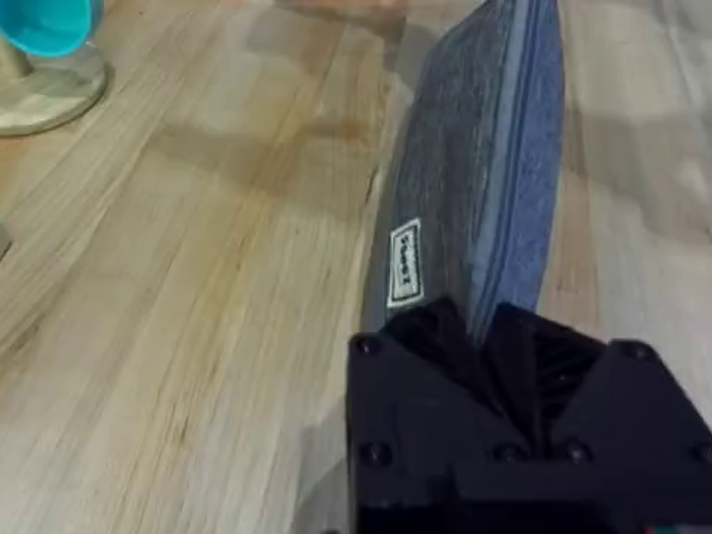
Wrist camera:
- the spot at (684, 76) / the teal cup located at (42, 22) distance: 18.1 inches.
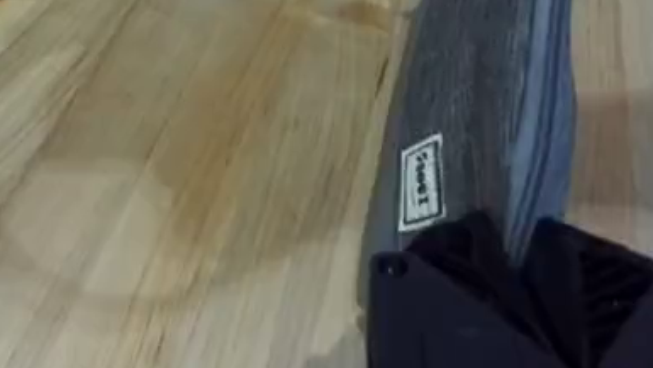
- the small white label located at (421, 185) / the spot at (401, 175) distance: 0.5 inches.
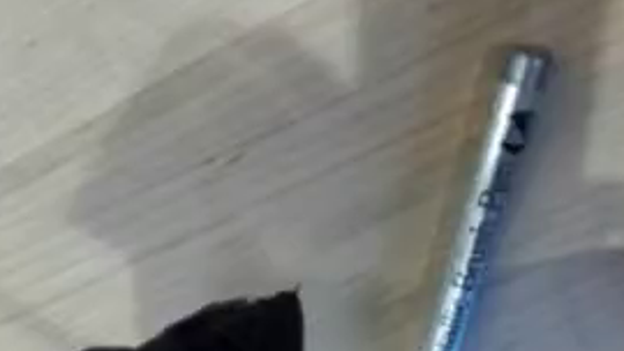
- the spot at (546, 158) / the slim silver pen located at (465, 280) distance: 1.5 inches.
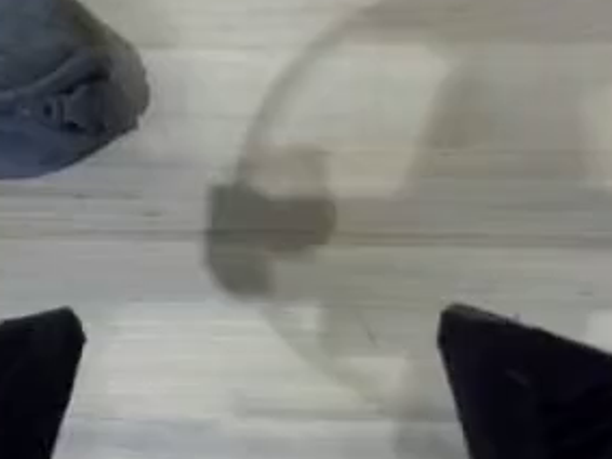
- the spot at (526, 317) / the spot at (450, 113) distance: 4.0 inches.
